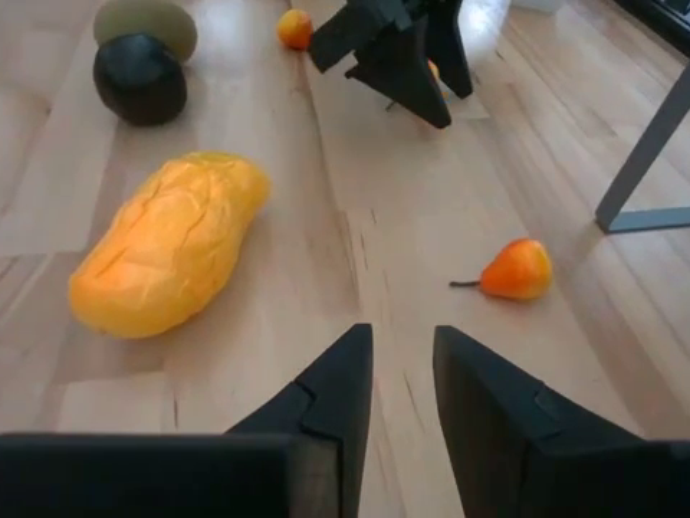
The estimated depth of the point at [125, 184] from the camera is 29 centimeters.
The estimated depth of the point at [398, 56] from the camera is 30 centimeters.
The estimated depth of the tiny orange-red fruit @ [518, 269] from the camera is 23 centimeters.
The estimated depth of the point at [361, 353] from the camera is 9 centimeters.
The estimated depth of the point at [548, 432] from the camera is 6 centimeters.
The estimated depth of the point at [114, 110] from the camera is 32 centimeters.
